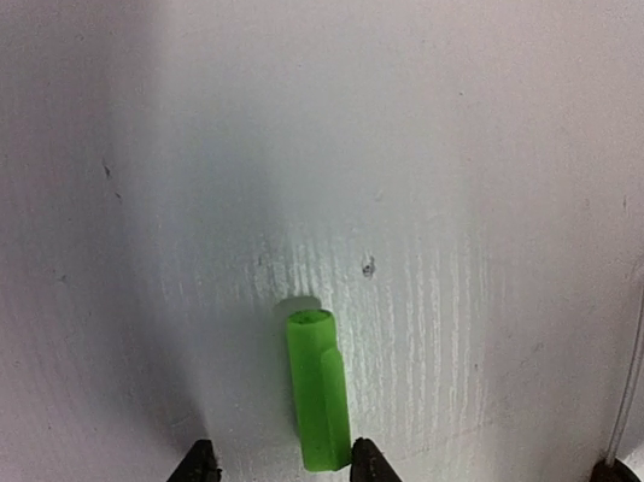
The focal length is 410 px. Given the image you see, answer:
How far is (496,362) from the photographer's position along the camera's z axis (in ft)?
0.376

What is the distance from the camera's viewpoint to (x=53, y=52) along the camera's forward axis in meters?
0.069

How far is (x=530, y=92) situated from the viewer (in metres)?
0.106

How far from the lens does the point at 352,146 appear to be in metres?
0.092

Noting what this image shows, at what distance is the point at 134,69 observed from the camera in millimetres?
76

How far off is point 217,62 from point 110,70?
23 millimetres

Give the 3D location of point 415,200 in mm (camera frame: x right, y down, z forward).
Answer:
(23, -10, 99)

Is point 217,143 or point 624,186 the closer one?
point 217,143

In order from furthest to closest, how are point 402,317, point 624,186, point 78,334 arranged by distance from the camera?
point 624,186 > point 402,317 > point 78,334

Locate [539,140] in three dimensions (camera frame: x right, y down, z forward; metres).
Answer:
(0.065, -0.030, 0.109)

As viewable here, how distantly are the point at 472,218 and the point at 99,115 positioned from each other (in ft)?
0.307

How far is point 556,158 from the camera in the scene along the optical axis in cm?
11.2

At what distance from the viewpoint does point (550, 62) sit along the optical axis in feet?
0.352

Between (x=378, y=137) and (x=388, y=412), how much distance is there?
0.236 ft

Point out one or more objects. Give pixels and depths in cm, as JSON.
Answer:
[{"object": "green cap", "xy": [317, 389], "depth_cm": 8.9}]

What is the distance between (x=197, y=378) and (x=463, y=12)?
0.383 ft

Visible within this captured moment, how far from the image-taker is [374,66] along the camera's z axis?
9.1 centimetres
